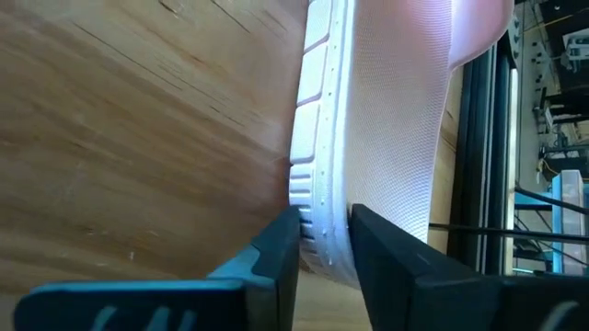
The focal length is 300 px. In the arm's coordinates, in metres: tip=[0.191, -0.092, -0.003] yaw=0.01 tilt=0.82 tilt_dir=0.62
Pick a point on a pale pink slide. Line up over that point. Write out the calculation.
Pale pink slide: at (386, 130)
Where the gripper would land: (287, 213)
Offset right in the picture ~ 0.051 m
Offset up in the picture ~ 0.039 m
Picture right, in the arm's axes = (cos(yaw), sin(yaw)) = (cos(0.01), sin(0.01)) = (1.000, 0.010)
Picture up, in the arm's axes = (-sin(yaw), cos(yaw)) = (-0.010, 1.000)
Move = offset right * picture right + offset up * picture up = 0.051 * (1.000, 0.010) + 0.039 * (-0.010, 1.000) = (0.051, 0.040) m
Target = tip + move = (0.191, -0.092) + (0.051, 0.040) = (0.242, -0.052) m
Distance to move = sqrt(0.051**2 + 0.040**2) = 0.065 m
Lined up to begin with (within 0.02 m)? 0.065 >= 0.02, so no
